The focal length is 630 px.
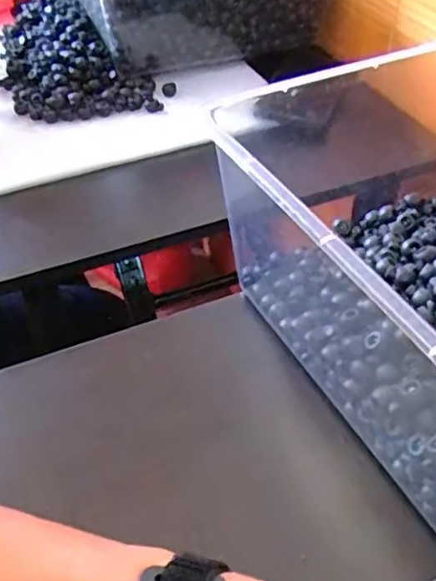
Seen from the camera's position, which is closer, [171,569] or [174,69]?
[171,569]

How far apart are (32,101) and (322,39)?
36.1 centimetres

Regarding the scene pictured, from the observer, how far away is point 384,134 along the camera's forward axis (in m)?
0.510

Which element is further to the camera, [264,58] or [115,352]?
[264,58]

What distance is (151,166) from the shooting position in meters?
0.622

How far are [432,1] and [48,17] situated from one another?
457 millimetres

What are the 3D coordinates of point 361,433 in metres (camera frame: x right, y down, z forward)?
(0.086, 0.086, 0.381)

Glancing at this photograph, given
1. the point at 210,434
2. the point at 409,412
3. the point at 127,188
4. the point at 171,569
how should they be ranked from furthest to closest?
the point at 127,188, the point at 210,434, the point at 409,412, the point at 171,569

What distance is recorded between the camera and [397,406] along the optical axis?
0.335m

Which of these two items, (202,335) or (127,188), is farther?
(127,188)

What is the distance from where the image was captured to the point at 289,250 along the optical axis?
1.582ft

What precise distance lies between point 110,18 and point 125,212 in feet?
0.794

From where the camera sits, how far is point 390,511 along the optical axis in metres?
0.369

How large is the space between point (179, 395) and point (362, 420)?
117 mm

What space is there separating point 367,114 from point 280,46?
32.8 centimetres

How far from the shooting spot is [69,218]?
57.7 centimetres

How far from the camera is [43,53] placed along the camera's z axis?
712mm

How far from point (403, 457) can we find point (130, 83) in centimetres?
50.7

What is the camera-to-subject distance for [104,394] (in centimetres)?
41.2

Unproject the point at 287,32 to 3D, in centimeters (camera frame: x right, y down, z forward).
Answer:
(8.6, -31.9, 75.4)

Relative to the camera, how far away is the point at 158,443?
0.394m

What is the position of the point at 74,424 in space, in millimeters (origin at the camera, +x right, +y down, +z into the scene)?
(-89, 83, 398)

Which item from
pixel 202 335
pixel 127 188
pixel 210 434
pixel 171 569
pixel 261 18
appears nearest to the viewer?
pixel 171 569
